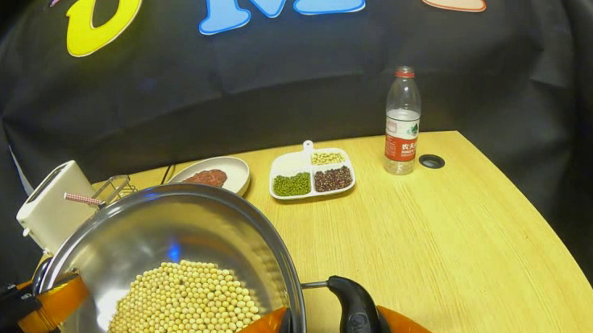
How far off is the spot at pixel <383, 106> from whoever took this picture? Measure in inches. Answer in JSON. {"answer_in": 22.4}
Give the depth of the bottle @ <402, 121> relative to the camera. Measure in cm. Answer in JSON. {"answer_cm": 40.6}
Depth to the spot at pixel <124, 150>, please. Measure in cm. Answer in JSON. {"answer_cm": 64.6}
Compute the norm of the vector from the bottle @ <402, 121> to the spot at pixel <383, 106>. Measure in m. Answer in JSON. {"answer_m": 0.180}
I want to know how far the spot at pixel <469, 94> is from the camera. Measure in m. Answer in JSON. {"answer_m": 0.518}
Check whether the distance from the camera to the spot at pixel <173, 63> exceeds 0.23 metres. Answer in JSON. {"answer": true}
